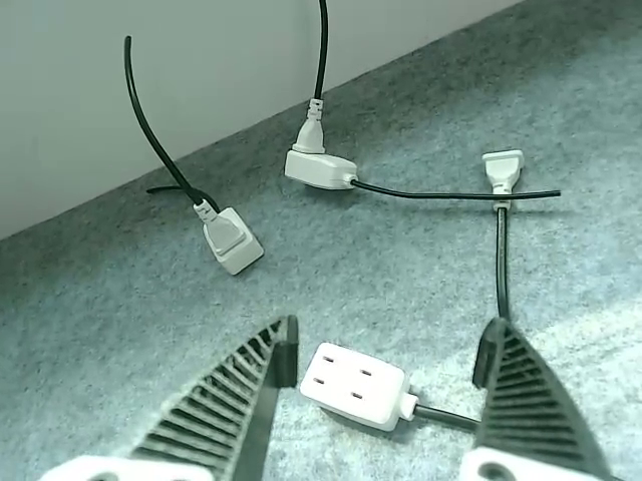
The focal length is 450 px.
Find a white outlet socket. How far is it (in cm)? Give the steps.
Position in the image: (354, 386)
Endpoints: (308, 366), (412, 408)
Size in the image = √((412 - 308)² + (408 - 366)²) = 112 px
Actual size ≈ 5.5 cm
Distance = focal length × actual size / size in the image = 450 × 5.5 / 112 = 22.1 cm
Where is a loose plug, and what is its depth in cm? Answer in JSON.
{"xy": [504, 165], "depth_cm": 27.1}
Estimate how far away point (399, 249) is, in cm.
27.9
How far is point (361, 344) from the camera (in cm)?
25.1
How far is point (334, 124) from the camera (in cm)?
38.2
